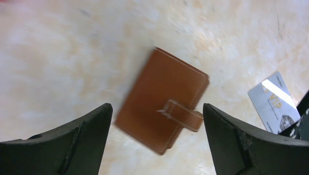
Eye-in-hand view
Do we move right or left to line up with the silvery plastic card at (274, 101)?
right
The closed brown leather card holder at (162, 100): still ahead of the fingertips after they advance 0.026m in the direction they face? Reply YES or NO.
NO
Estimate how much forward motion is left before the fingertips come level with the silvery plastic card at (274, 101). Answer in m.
around 0.046m
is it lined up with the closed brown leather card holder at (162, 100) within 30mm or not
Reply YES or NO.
YES
